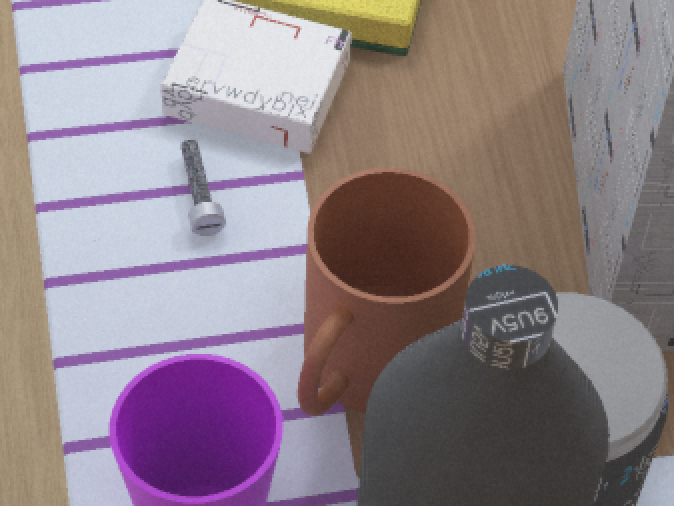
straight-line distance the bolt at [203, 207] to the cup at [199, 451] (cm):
15.8
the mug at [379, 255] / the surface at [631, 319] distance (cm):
18.3
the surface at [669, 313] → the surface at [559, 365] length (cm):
32.1
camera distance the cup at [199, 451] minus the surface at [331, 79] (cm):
-15.1
